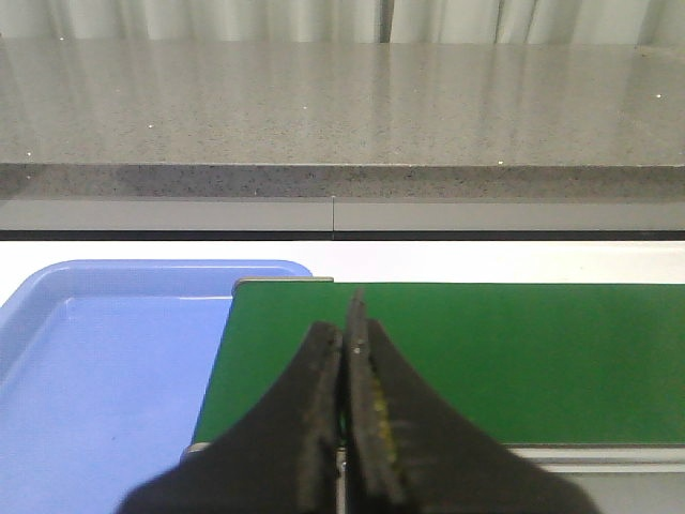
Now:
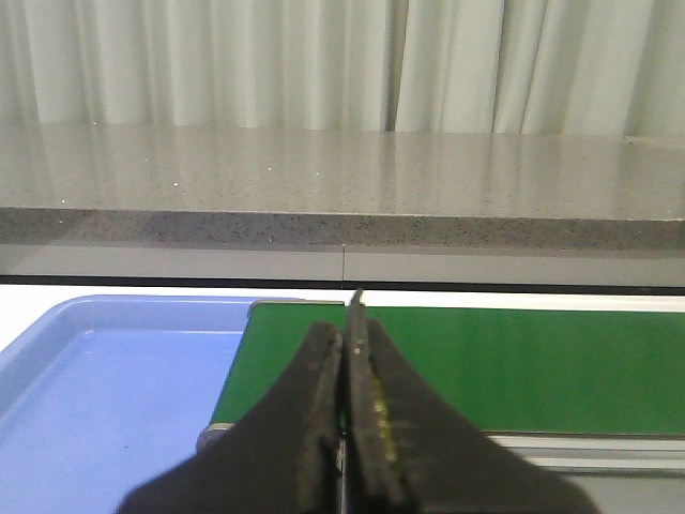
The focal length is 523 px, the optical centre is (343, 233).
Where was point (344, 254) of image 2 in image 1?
[333, 204]
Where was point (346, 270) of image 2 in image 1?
[336, 220]
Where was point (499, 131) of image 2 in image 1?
[503, 40]
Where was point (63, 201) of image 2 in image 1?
[29, 154]
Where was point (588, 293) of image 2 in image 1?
[587, 239]
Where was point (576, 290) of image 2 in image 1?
[575, 236]
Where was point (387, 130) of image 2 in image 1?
[382, 41]
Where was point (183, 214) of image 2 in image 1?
[160, 167]
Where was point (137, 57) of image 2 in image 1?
out of view
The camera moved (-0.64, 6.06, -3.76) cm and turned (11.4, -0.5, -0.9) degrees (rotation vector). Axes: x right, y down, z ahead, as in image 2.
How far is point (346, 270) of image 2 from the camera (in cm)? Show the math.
Match in image 1: (336, 220)
Lens distortion: small
Without the rotation = (336, 220) rotated by (-11.4, 0.5, 0.9) degrees = (340, 325)
Disparity in y = 325 - 270 = 55 px
Pixels from centre = 325 - 233 = 92 px
Depth = (focal length * move down - pixels from centre * move ahead) / disparity = (523 * 6.06 - 92 * (-3.76)) / 55 = (3169.38 - (-345.92)) / 55 = 3515.3 / 55 = 63.9 cm
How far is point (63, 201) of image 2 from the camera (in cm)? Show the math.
Match in image 1: (29, 154)
Lens distortion: small
Without the rotation = (29, 154) rotated by (-11.4, 0.5, 0.9) degrees = (39, 254)
Disparity in y = 254 - 201 = 53 px
Pixels from centre = 254 - 233 = 21 px
Depth = (focal length * move down - pixels from centre * move ahead) / disparity = (523 * 6.06 - 21 * (-3.76)) / 53 = (3169.38 - (-78.96)) / 53 = 3248.34 / 53 = 61.3 cm
